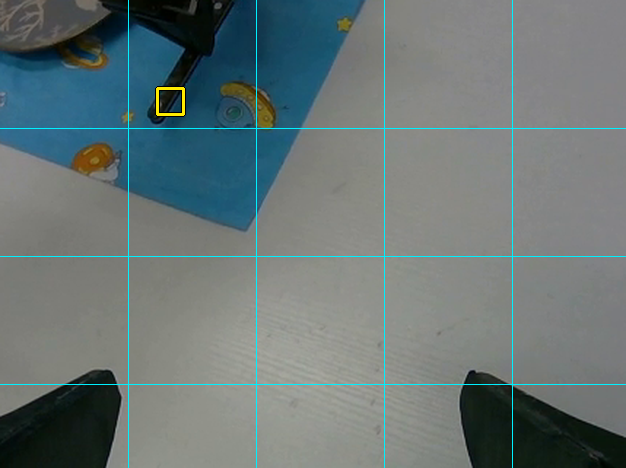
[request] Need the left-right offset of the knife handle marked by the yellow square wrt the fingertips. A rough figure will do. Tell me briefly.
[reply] Around 9 cm left.
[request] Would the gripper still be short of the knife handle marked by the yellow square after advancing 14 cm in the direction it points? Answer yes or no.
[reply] Yes.
